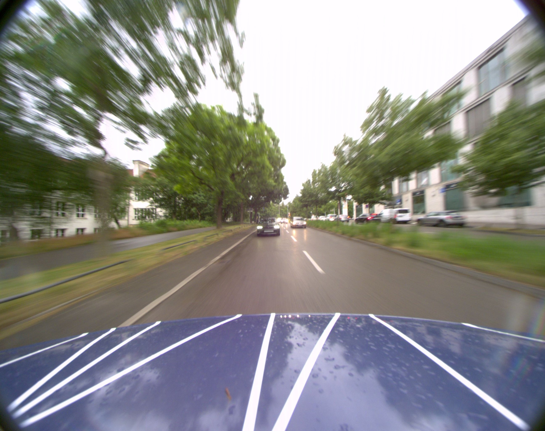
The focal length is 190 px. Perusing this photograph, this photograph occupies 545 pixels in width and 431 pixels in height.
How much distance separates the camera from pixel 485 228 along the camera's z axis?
1326 centimetres

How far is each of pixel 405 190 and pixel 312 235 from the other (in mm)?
25608

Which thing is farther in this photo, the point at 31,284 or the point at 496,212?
the point at 496,212

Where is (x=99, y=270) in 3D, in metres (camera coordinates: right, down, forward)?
(-4.72, 1.44, 5.20)

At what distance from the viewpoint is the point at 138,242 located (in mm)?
11153

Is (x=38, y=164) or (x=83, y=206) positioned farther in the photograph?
(x=83, y=206)

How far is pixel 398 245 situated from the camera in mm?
8067

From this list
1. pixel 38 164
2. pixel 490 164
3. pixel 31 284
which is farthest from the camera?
pixel 490 164

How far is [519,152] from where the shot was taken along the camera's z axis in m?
10.6

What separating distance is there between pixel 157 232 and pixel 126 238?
3228mm

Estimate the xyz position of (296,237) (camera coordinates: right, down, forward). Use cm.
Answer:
(162, 144, 1361)

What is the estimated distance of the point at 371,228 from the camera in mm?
11833

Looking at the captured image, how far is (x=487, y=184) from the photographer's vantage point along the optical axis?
41.5 ft

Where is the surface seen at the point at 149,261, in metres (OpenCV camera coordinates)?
(-3.91, 1.39, 6.03)

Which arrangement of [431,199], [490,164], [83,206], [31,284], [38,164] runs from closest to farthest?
[31,284] < [38,164] < [83,206] < [490,164] < [431,199]

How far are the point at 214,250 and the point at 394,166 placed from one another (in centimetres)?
917

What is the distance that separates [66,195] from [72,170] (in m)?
3.07

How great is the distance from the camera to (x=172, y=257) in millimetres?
7047

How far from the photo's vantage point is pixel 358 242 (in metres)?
10.3

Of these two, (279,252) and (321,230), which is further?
(321,230)

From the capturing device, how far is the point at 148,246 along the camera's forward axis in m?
10.1

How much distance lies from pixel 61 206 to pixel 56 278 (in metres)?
10.5

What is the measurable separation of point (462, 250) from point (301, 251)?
5.24 meters
